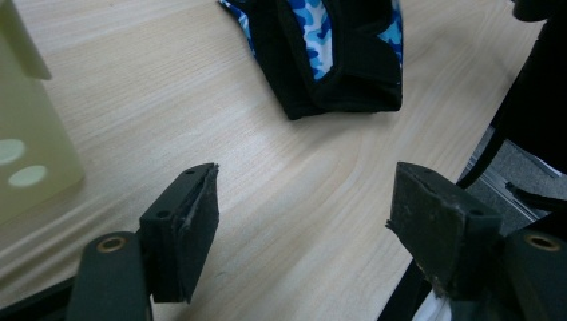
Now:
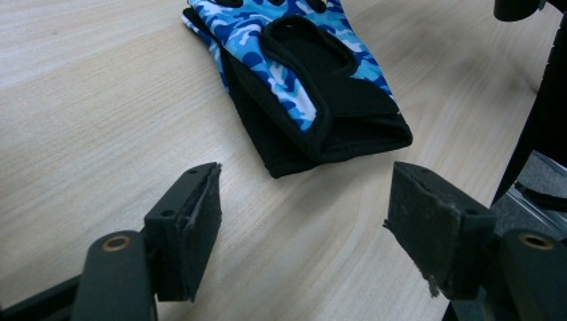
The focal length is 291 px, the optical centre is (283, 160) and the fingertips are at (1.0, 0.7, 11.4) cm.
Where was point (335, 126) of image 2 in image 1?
[341, 81]
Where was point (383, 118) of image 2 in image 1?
[383, 84]
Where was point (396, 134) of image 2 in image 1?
[387, 99]
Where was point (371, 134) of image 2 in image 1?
[369, 94]
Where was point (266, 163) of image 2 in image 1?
[285, 108]
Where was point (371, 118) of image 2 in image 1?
[373, 82]
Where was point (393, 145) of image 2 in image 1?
[383, 107]
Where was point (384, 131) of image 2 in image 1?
[379, 94]
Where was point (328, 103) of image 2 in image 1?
[344, 59]
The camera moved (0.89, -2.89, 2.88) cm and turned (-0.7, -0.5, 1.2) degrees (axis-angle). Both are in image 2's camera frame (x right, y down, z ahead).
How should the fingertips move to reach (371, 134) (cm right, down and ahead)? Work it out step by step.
Same point in image 1: (369, 94)
Lens distortion: small
Corrected for the turn = (369, 94) rotated by (0.7, 0.5, -1.2) degrees = (371, 88)
Parallax in y = 88 − 134 = -46 px
Pixels from centre = 88 − 160 = -72 px
Depth = (focal length × move down − pixels from centre × move ahead) / parallax = (291 × (-2.89) − (-72) × 2.88) / (-46) = (-840.99 − (-207.36)) / (-46) = -633.63 / (-46) = 13.8 cm
Right of the camera = (x − centre x) × depth / focal length = (371 − 283) × 13.8 / 291 = 4.2 cm
Down from the camera = (y − centre y) × depth / focal length = (134 − 160) × 13.8 / 291 = -1.2 cm
From the fingertips = (right, down, depth) − fingertips = (4.2, -1.2, 13.8) − (1.0, 0.7, 11.4) = (3.2, -1.9, 2.4) cm
Between the fingers? no
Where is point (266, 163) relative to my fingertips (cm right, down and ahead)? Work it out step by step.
Same point in image 1: (285, 108)
Lens distortion: small
Corrected for the turn = (285, 108) rotated by (0.7, 0.5, -1.2) degrees = (286, 104)
Parallax in y = 104 − 163 = -59 px
Pixels from centre = 104 − 160 = -56 px
Depth = (focal length × move down − pixels from centre × move ahead) / parallax = (291 × (-2.89) − (-56) × 2.88) / (-59) = (-840.99 − (-161.28)) / (-59) = -679.71 / (-59) = 11.5 cm
Right of the camera = (x − centre x) × depth / focal length = (266 − 283) × 11.5 / 291 = -0.7 cm
Down from the camera = (y − centre y) × depth / focal length = (163 − 160) × 11.5 / 291 = 0.1 cm
From the fingertips = (right, down, depth) − fingertips = (-0.7, 0.1, 11.5) − (1.0, 0.7, 11.4) = (-1.7, -0.6, 0.1) cm
Between the fingers? yes
